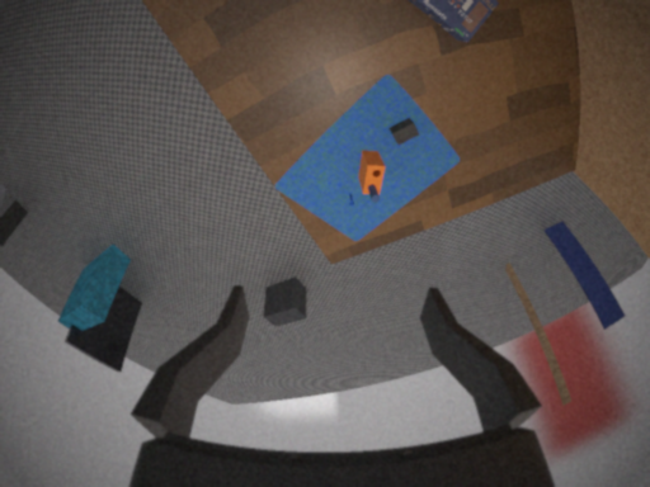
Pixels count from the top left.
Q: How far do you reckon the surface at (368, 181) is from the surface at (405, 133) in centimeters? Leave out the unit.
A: 10.9
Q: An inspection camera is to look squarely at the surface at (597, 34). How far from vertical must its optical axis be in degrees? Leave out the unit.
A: 90
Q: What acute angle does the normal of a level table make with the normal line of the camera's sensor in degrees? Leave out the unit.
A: 45
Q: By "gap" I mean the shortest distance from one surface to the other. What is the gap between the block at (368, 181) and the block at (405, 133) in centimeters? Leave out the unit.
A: 3.9
